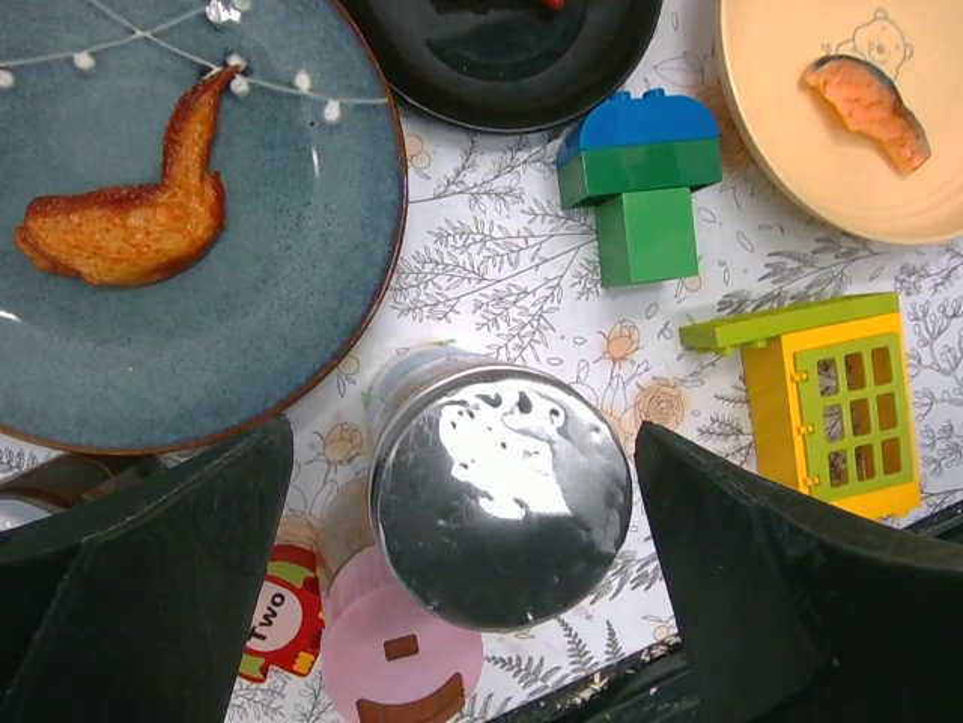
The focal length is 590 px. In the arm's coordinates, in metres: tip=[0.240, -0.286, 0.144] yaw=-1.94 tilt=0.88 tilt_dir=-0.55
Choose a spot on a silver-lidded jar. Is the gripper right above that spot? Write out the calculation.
Silver-lidded jar: at (500, 488)
Where the gripper would land: (464, 438)
Offset right in the picture ≈ 0.003 m
Offset up in the picture ≈ -0.007 m
Picture right, in the arm's axes = (cos(yaw), sin(yaw)) = (cos(-1.94), sin(-1.94)) = (-0.361, -0.933)
Picture up, in the arm's axes = (-sin(yaw), cos(yaw)) = (0.933, -0.361)
Move = offset right × picture right + offset up × picture up = 0.003 × (-0.361, -0.933) + (-0.007) × (0.933, -0.361) = (-0.008, 0.000) m
New position = tip + move = (0.240, -0.286) + (-0.008, 0.000) = (0.232, -0.286) m
Distance to move = √((-0.008)² + 0.000²) = 0.008 m
Lined up (within 0.02 m)? 0.008 < 0.02, so yes
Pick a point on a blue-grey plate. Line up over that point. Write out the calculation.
Blue-grey plate: at (178, 362)
Where the gripper would land: (464, 438)
Offset right in the picture ≈ -0.096 m
Offset up in the picture ≈ 0.019 m
Picture right, in the arm's axes = (cos(yaw), sin(yaw)) = (cos(-1.94), sin(-1.94)) = (-0.361, -0.933)
Picture up, in the arm's axes = (-sin(yaw), cos(yaw)) = (0.933, -0.361)
Move = offset right × picture right + offset up × picture up = -0.096 × (-0.361, -0.933) + 0.019 × (0.933, -0.361) = (0.052, 0.083) m
New position = tip + move = (0.240, -0.286) + (0.052, 0.083) = (0.292, -0.203) m
Distance to move = √(0.052² + 0.083²) = 0.098 m
Lined up already (within 0.02 m)? 0.098 ≥ 0.02, so no
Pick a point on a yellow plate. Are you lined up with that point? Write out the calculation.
Yellow plate: at (831, 169)
Where the gripper would land: (464, 438)
Offset right in the picture ≈ 0.208 m
Offset up in the picture ≈ 0.116 m
Picture right, in the arm's axes = (cos(yaw), sin(yaw)) = (cos(-1.94), sin(-1.94)) = (-0.361, -0.933)
Picture up, in the arm's axes = (-sin(yaw), cos(yaw)) = (0.933, -0.361)
Move = offset right × picture right + offset up × picture up = 0.208 × (-0.361, -0.933) + 0.116 × (0.933, -0.361) = (0.033, -0.236) m
New position = tip + move = (0.240, -0.286) + (0.033, -0.236) = (0.273, -0.522) m
Distance to move = √(0.033² + (-0.236)²) = 0.238 m
Lined up (within 0.02 m)? 0.238 ≥ 0.02, so no
